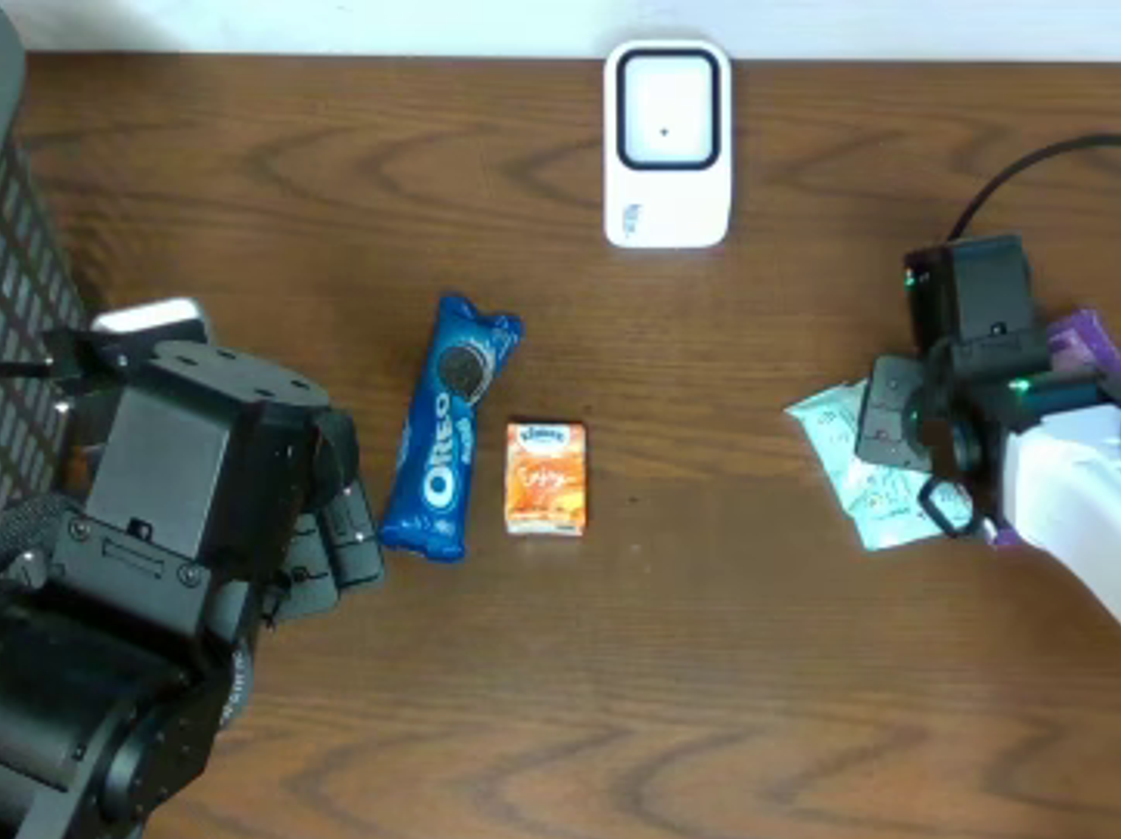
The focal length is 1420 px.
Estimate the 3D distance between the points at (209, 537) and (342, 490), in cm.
14.4
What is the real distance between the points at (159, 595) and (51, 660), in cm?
4.6
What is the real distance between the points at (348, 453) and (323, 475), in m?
0.014
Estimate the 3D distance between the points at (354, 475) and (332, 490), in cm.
1.2
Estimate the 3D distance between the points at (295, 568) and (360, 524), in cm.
3.4
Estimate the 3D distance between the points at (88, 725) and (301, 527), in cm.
18.6
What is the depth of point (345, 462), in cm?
57.4
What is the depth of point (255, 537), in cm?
44.6
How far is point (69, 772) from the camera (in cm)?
37.5
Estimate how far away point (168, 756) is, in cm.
40.4
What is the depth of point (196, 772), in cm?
43.2
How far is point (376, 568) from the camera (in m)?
0.584
